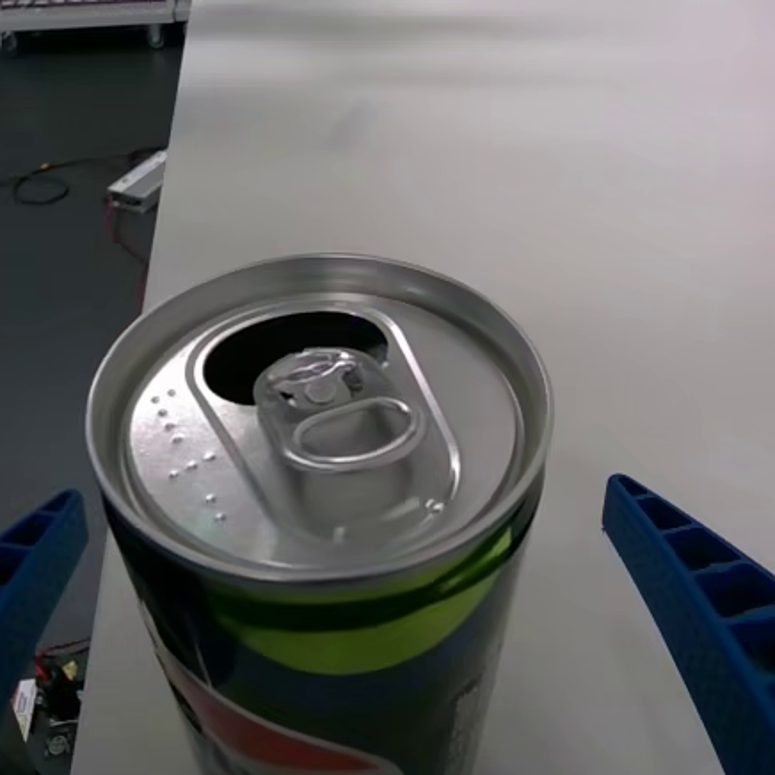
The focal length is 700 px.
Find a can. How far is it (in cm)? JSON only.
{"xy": [326, 527], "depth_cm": 6.8}
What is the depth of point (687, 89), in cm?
45.2
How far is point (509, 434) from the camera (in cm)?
7.7
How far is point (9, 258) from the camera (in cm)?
173.7
